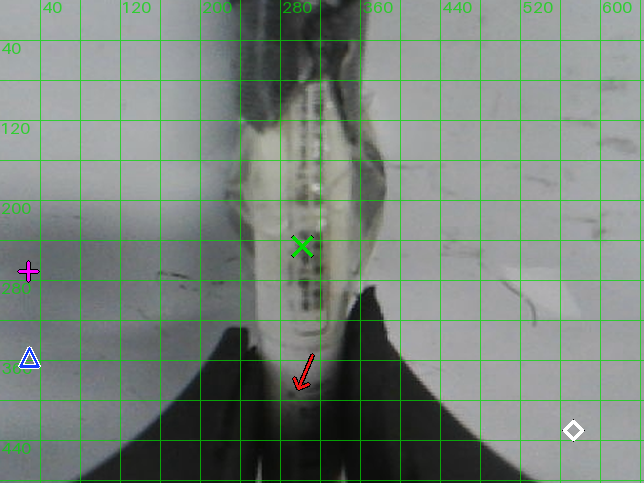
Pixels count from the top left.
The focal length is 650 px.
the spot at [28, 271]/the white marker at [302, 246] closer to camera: the white marker at [302, 246]
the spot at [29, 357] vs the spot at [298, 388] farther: the spot at [29, 357]
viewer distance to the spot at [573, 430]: 15.2 centimeters
